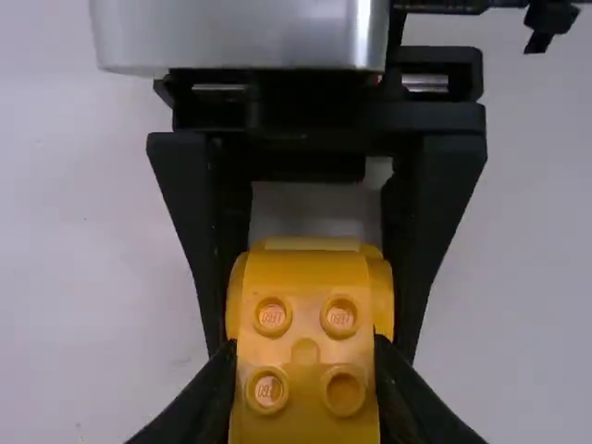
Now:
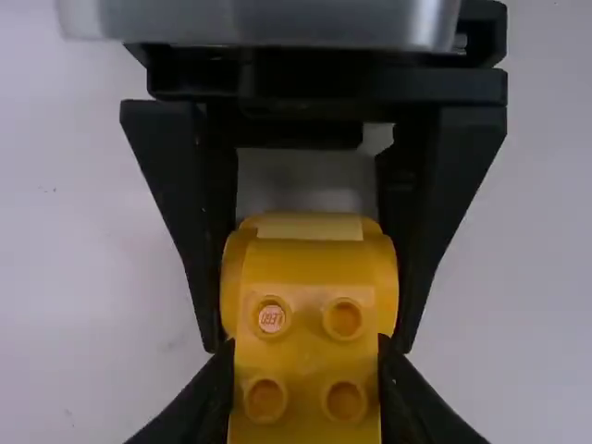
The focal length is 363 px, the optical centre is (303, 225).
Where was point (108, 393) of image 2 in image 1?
[118, 409]
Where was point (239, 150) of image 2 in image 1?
[253, 183]
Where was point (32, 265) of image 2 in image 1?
[63, 285]
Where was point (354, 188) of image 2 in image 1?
[361, 219]
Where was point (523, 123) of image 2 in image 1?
[524, 160]
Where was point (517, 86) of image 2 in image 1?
[517, 127]
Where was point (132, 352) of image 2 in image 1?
[144, 370]
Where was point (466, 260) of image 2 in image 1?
[471, 289]
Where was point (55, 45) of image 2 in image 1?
[103, 99]
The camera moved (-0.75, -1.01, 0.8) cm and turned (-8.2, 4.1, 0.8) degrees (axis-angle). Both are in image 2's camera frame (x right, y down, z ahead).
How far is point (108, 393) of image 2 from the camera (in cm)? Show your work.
Same point in image 1: (118, 409)
Lens distortion: small
With the camera's turn undone = (118, 409) rotated by (8.2, -4.1, -0.8) degrees = (99, 356)
Disparity in y = 356 − 393 = -37 px
Pixels from centre = 356 − 225 = 131 px
Depth = (focal length × move down − pixels from centre × move ahead) / disparity = (363 × (-1.01) − 131 × 0.8) / (-37) = (-366.63 − 104.8) / (-37) = -471.43 / (-37) = 12.7 cm
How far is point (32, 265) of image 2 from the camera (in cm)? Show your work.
Same point in image 1: (63, 285)
Lens distortion: small
With the camera's turn undone = (63, 285) rotated by (8.2, -4.1, -0.8) degrees = (28, 238)
Disparity in y = 238 − 265 = -27 px
Pixels from centre = 238 − 225 = 13 px
Depth = (focal length × move down − pixels from centre × move ahead) / disparity = (363 × (-1.01) − 13 × 0.8) / (-27) = (-366.63 − 10.4) / (-27) = -377.03 / (-27) = 14.0 cm
